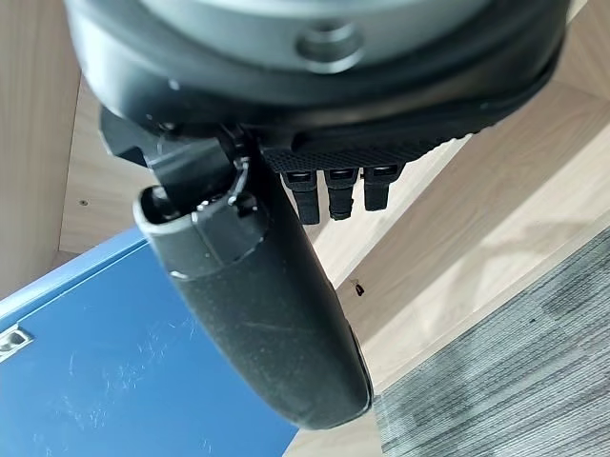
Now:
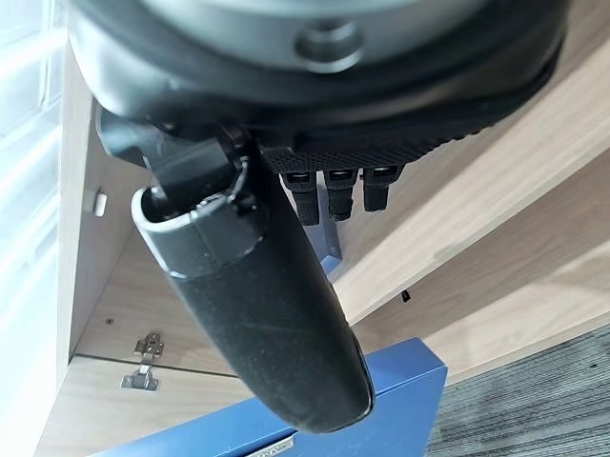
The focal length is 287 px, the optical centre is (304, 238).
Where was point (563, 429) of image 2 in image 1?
[519, 387]
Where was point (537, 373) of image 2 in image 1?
[486, 338]
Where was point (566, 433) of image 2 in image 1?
[523, 390]
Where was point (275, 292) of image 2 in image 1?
on the gripper
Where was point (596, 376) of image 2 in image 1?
[536, 330]
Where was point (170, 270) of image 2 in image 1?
on the gripper
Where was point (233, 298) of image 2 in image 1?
on the gripper
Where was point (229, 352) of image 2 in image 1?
on the gripper
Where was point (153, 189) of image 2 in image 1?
on the gripper
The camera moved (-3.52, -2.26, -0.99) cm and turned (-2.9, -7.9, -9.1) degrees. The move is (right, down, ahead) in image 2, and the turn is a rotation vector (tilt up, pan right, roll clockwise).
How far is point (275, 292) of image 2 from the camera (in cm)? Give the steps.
Same point in image 1: it moves with the camera, so can't triangulate
Estimated depth ≈ 6.7 cm
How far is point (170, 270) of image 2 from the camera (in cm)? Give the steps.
Same point in image 1: it moves with the camera, so can't triangulate
Estimated depth ≈ 6.5 cm
